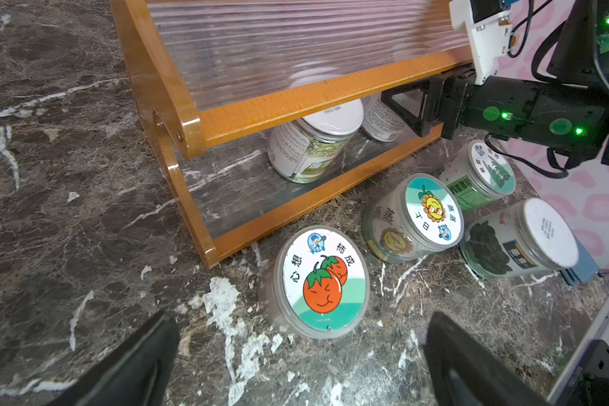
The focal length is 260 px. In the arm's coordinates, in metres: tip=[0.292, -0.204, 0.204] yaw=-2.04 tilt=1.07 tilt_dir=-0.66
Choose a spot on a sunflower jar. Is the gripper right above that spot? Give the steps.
Sunflower jar: at (412, 224)
Where the gripper would land: (235, 342)
Offset right in the image: about 0.161 m
Offset up in the image: about 0.098 m
Image right, in the arm's axes = (cos(yaw), sin(yaw)) = (cos(-2.04), sin(-2.04)) = (-0.452, -0.892)
Image up, in the arm's axes = (-sin(yaw), cos(yaw)) = (0.892, -0.452)
Move = offset right * image right + offset up * image up = 0.161 * (-0.452, -0.892) + 0.098 * (0.892, -0.452) = (0.015, -0.188) m
New position = tip + move = (0.292, -0.204) + (0.015, -0.188) = (0.307, -0.392) m
Distance to move = sqrt(0.015^2 + (-0.188)^2) = 0.189 m
Lined up (within 0.02 m)? 0.189 >= 0.02, so no
